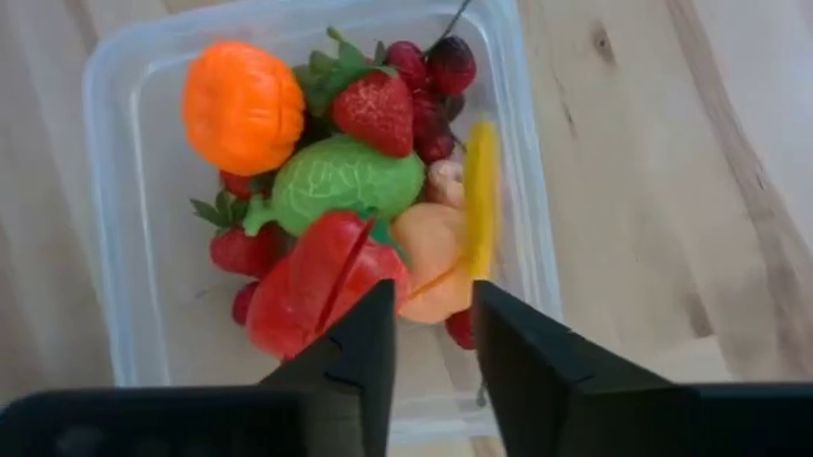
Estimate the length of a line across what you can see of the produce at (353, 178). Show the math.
Real span ≈ 6.4 cm
Edge pixels: (271, 193), (423, 166)
Span in the image = √((423 − 271)² + (193 − 166)²) = 154 px
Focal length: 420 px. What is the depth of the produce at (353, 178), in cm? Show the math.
Distance from the camera = focal length × real span ÷ span in the image = 420 × 6.4 ÷ 154 = 17.5 cm
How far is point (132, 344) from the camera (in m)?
0.23
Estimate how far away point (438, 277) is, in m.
0.17
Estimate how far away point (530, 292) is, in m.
0.21
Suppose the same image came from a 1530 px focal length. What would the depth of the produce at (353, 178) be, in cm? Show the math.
Distance from the camera = focal length × real span ÷ span in the image = 1530 × 6.4 ÷ 154 = 63.6 cm
